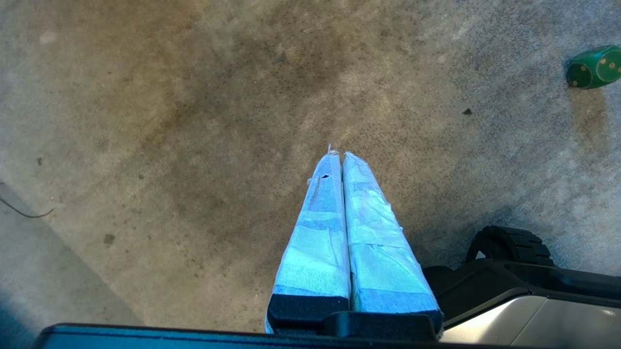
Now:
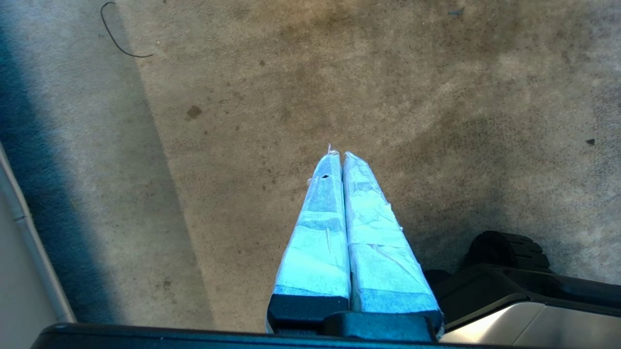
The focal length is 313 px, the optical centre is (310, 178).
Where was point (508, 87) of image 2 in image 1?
[362, 100]
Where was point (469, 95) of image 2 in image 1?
[331, 122]
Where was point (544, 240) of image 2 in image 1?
[472, 216]
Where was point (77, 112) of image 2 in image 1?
[20, 278]
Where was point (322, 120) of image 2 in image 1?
[214, 201]
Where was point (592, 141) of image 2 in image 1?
[468, 111]
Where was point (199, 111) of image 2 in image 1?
[112, 237]
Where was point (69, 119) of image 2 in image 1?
[16, 286]
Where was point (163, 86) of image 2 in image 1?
[74, 229]
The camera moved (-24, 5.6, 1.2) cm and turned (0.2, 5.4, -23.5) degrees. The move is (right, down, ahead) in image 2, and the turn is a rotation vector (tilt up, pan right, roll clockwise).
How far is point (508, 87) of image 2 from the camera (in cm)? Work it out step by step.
Match in image 1: (362, 100)
Lens distortion: small
With the camera's turn undone = (362, 100) rotated by (-0.2, -5.4, 23.5) degrees = (359, 123)
Disparity in x = 359 - 508 = -149 px
Pixels from centre = 359 - 310 = 49 px
Depth = (focal length * move right - pixels from centre * move ahead) / disparity = (313 * (-24) - 49 * 1.2) / (-149) = (-7512 - 58.8) / (-149) = -7570.8 / (-149) = 50.8 cm
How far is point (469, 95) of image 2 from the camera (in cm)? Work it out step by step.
Match in image 1: (331, 122)
Lens distortion: small
With the camera's turn undone = (331, 122) rotated by (-0.2, -5.4, 23.5) degrees = (323, 130)
Disparity in x = 323 - 469 = -146 px
Pixels from centre = 323 - 310 = 13 px
Depth = (focal length * move right - pixels from centre * move ahead) / disparity = (313 * (-24) - 13 * 1.2) / (-146) = (-7512 - 15.6) / (-146) = -7527.6 / (-146) = 51.6 cm
